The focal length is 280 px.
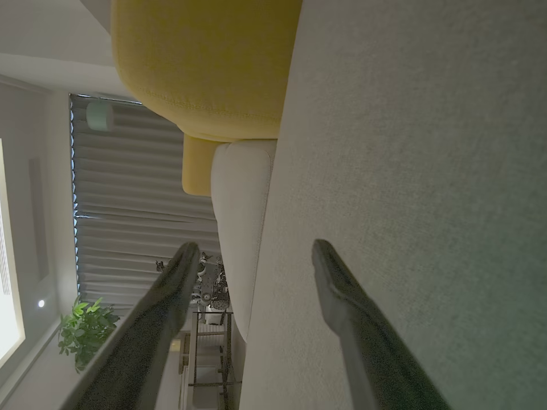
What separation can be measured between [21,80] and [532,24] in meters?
3.530

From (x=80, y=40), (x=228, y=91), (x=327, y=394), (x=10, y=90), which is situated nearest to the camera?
(x=327, y=394)

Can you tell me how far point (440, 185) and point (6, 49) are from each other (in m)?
2.246

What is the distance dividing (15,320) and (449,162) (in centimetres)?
394.1

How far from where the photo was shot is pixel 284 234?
324 millimetres

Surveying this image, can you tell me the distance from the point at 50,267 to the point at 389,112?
458.5 centimetres

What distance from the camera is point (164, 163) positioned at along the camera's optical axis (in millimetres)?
3614

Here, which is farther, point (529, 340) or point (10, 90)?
point (10, 90)

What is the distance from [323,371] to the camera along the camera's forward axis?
0.685 feet

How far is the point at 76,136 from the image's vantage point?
3329 millimetres

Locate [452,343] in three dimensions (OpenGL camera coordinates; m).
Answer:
(0.079, -0.061, -0.123)

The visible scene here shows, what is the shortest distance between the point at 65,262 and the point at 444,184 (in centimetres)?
455.5

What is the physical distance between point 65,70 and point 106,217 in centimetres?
222.0

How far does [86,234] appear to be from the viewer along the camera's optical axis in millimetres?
3572

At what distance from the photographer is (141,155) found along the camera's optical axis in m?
3.533

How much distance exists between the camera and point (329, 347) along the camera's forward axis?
0.676 feet

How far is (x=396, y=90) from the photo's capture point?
17.5 cm

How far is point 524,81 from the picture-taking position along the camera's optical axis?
0.109m

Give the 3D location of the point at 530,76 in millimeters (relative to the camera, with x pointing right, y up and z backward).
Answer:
(92, 47, -107)

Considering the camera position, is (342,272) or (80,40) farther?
(80,40)

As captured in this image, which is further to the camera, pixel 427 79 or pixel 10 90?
pixel 10 90

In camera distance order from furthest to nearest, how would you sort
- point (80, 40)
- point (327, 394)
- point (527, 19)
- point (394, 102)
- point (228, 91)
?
point (80, 40) → point (228, 91) → point (327, 394) → point (394, 102) → point (527, 19)

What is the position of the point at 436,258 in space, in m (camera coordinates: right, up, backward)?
(0.077, -0.025, -0.136)
